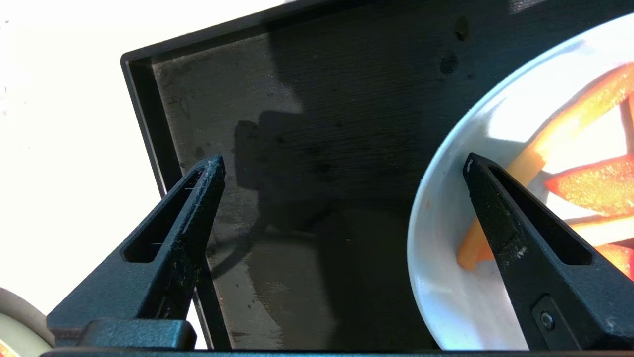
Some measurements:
real distance the point at (584, 209) to the point at (499, 36) (centimetres):
7.4
the point at (584, 209) z-depth (centimetres):
12.5
straight-line distance the point at (545, 24) to the point at (25, 41) (centimetres):
26.4
nearest to cam (the point at (223, 28)|the point at (25, 41)):
point at (223, 28)
distance from camera to the point at (545, 24) (centimetres):
11.5
distant one of the point at (205, 112), the point at (499, 36):
point at (205, 112)
the point at (570, 341) camera distance (centimetres):
7.1
line length the point at (223, 28) to the point at (205, 112) (centimetres):
4.1
